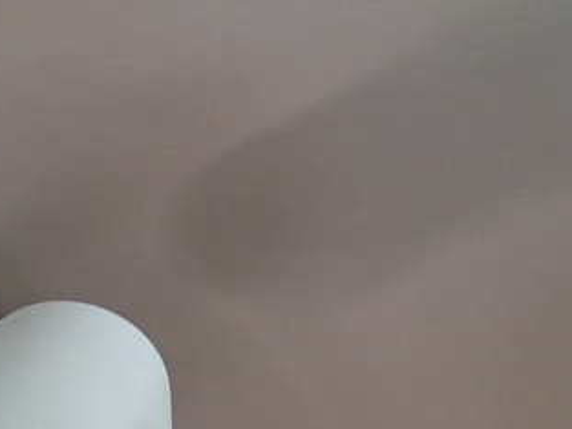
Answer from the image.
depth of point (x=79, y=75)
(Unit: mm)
269 millimetres

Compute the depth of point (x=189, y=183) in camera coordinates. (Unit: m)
0.28 metres

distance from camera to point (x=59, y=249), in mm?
284 millimetres

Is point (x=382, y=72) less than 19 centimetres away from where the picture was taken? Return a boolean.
False

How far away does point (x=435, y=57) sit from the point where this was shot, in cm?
29 centimetres

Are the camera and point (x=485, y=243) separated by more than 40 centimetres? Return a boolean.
False

